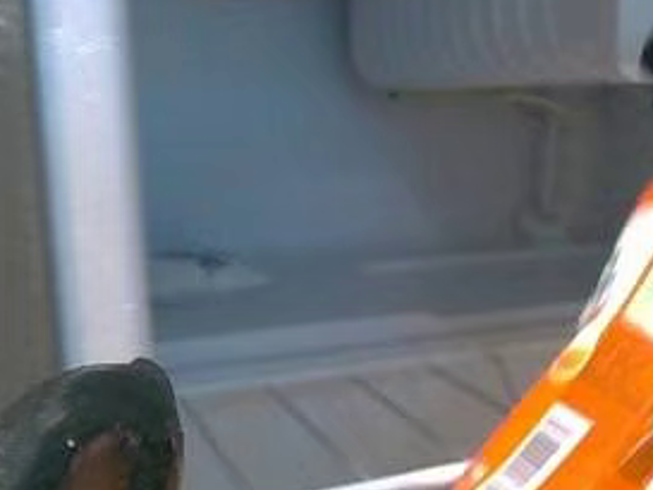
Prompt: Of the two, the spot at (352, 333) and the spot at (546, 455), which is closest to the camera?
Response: The spot at (546, 455)

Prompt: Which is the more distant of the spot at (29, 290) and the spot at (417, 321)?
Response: The spot at (417, 321)

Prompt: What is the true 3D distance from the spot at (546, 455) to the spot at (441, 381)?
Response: 0.165 metres

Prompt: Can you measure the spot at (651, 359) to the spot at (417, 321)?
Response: 0.202 metres

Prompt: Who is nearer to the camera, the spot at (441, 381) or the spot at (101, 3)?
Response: The spot at (101, 3)

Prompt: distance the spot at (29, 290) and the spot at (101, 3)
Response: 0.045 metres

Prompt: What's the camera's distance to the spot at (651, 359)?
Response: 0.201 metres

